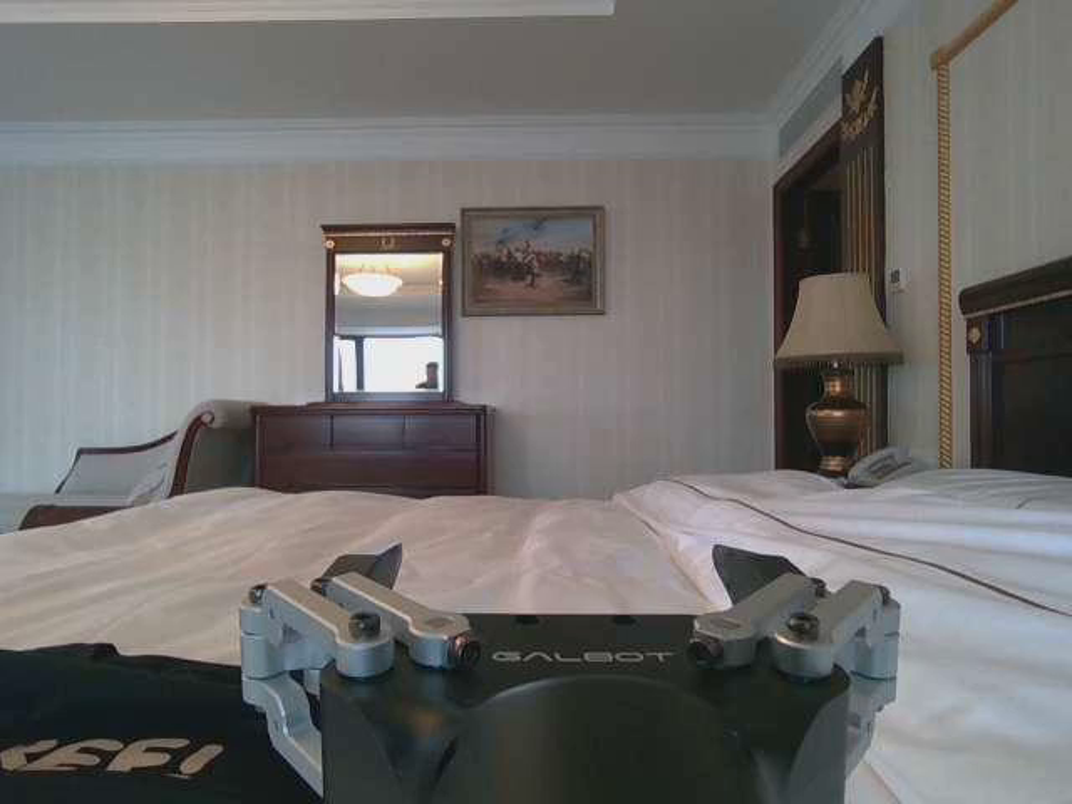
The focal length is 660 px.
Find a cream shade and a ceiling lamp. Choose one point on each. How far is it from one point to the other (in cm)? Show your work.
Cream shade: pixel (834, 325), depth ≈ 221.4 cm
Ceiling lamp: pixel (365, 283), depth ≈ 357.5 cm
Gap across the image ≈ 196.4 cm
Depth gap = 357.5 − 221.4 = 136.1 cm
Straight-line distance = √(gap across the image² + depth gap²) = √(196.4² + 136.1²) = 238.9 cm
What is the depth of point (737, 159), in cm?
358.7
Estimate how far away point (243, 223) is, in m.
3.61
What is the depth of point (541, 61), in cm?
301.0
